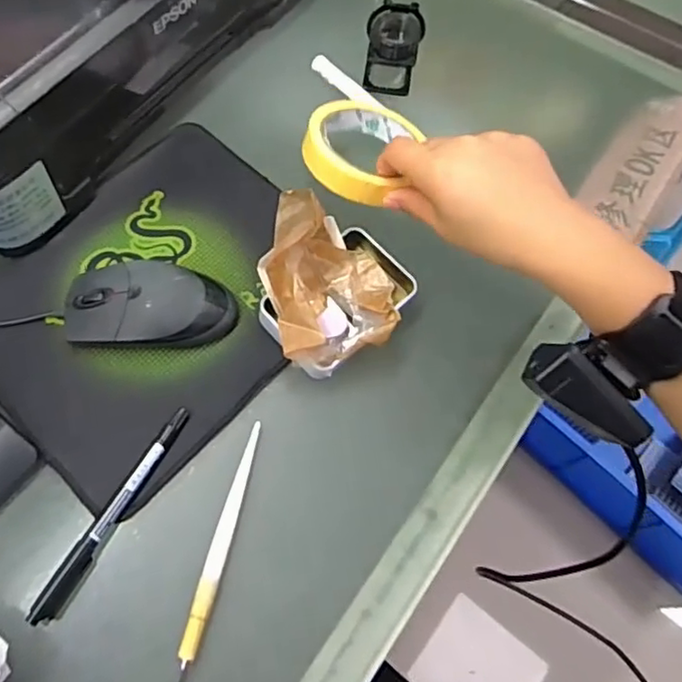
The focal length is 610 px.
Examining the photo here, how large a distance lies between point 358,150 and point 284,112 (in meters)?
0.072

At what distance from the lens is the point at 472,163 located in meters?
0.358

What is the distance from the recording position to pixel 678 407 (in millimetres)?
368

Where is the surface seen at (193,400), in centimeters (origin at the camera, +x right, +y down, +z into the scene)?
(-9.7, 3.8, 39.7)

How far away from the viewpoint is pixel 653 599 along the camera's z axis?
1096 millimetres

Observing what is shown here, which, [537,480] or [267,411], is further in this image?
[537,480]

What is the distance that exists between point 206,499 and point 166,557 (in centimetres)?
3.9

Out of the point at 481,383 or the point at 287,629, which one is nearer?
the point at 287,629

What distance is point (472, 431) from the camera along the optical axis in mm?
416

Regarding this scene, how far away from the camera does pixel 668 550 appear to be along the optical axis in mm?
1045

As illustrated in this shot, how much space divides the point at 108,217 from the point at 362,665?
342mm

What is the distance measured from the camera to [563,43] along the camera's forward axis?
1.872 feet

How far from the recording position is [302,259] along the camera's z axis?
0.406 metres

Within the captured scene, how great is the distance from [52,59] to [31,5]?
0.062m

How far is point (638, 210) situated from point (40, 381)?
0.463 meters

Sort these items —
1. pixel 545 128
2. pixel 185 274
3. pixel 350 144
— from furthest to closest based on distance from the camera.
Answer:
pixel 545 128, pixel 350 144, pixel 185 274

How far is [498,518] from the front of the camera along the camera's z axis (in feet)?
3.758

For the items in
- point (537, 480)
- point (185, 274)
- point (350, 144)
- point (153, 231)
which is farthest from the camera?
point (537, 480)

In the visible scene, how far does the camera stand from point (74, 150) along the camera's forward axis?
401 mm

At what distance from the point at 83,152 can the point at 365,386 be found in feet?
0.841

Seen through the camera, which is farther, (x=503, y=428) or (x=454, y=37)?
(x=454, y=37)

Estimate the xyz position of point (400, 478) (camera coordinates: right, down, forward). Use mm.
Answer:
(35, 84, 399)

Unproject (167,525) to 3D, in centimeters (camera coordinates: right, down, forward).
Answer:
(-10.4, 10.9, 36.7)
